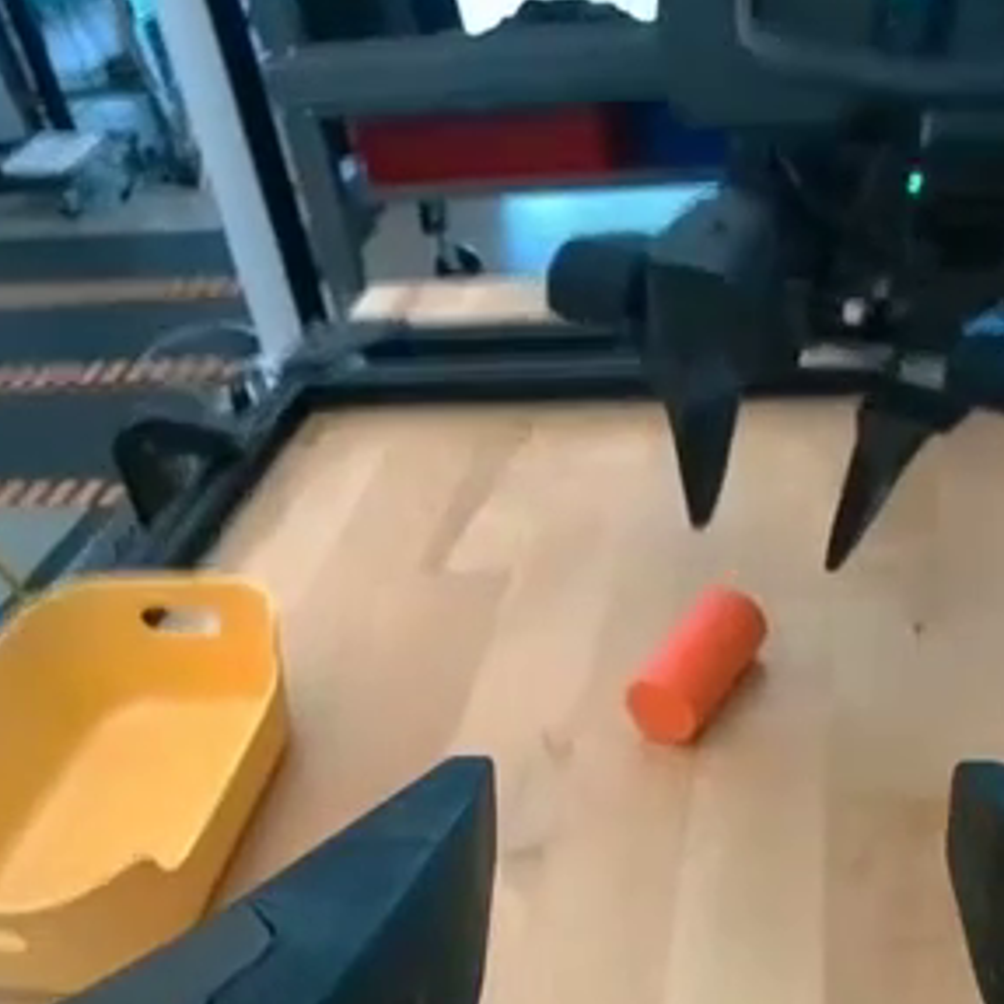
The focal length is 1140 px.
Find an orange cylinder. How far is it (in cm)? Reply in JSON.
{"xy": [676, 690], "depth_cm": 40.1}
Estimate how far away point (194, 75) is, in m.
2.26
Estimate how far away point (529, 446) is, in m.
0.60
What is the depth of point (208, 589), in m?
0.43
